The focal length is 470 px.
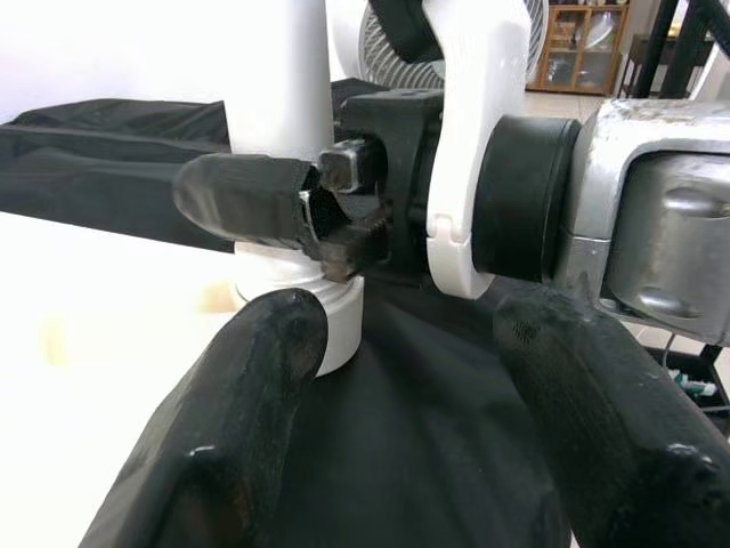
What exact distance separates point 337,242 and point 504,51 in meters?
0.059

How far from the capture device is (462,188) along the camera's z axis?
0.106 meters

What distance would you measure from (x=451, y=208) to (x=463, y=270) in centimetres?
1.6

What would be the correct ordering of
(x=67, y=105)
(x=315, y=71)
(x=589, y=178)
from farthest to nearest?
(x=67, y=105)
(x=315, y=71)
(x=589, y=178)

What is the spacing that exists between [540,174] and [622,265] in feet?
0.089

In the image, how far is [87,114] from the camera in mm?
489

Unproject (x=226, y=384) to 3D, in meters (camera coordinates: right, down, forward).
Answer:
(-0.019, 0.015, 0.062)

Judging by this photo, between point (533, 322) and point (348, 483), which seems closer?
point (533, 322)

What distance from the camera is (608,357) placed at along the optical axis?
6.5 centimetres

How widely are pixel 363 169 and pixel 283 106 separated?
0.135ft

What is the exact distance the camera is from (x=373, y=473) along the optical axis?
0.492ft

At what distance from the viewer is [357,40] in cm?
50.2

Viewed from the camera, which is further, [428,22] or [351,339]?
[351,339]

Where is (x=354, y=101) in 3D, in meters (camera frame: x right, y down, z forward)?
(-0.004, -0.043, 0.119)

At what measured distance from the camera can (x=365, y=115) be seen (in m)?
0.117

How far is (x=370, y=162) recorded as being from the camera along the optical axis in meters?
0.112

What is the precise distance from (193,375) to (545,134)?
3.49 inches

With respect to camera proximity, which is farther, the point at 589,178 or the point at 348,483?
the point at 348,483

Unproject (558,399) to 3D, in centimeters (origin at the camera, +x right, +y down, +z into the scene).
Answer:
(2.9, 2.0, 7.2)

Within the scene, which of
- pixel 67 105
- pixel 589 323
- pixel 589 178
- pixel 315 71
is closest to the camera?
pixel 589 323

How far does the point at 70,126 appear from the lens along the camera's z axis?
45.9cm

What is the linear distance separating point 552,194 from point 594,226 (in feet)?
0.036

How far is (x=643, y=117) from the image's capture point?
0.310 ft
